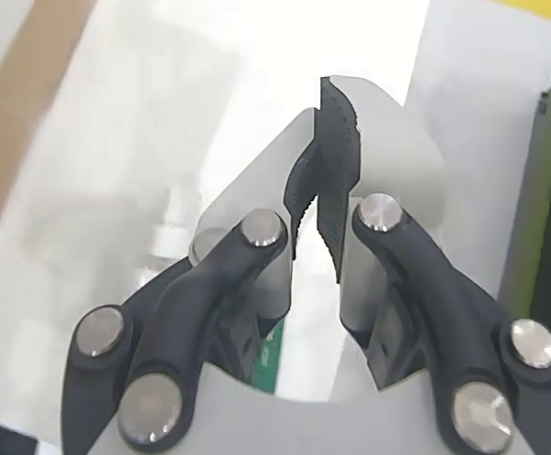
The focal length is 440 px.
> Let me know whether pixel column 458, row 197 is farther from the camera than 2000 millimeters. Answer yes or no.
No
> What's the length of the vector from pixel column 56, row 406 to pixel column 458, row 197 in millimetres? No need to be exact. Digits only.
804
> farther from camera: pixel column 189, row 95 or pixel column 531, row 204?
pixel column 531, row 204
